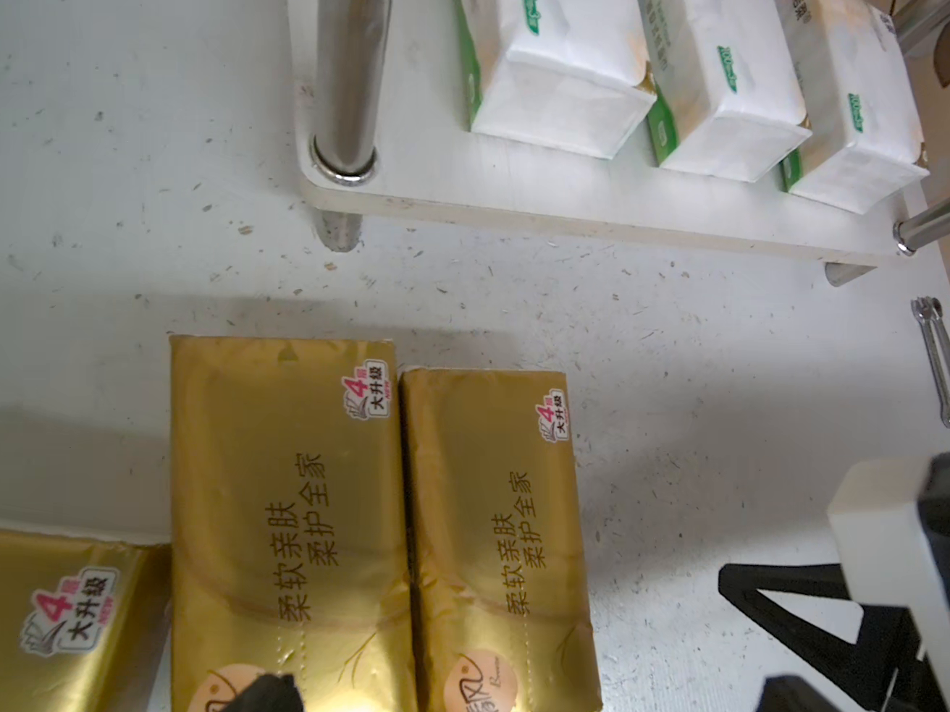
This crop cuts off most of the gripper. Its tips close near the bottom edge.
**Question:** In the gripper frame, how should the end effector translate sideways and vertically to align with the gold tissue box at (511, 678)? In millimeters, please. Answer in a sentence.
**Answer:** The in-plane displacement from the gripper axis to the gold tissue box at (511, 678) amounts to 8 mm left and 89 mm down.

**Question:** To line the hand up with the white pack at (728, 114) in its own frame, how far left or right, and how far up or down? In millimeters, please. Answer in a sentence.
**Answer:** The sideways and vertical offset from the gripper's axis to the white pack at (728, 114) is 111 mm right and 111 mm up.

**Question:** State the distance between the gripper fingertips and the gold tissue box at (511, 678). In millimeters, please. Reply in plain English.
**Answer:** Distance from the fingertips to the gold tissue box at (511, 678): 115 mm.

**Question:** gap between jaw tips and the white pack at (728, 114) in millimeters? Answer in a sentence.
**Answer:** Right now, the white pack at (728, 114) is 298 mm from the gripper tips.

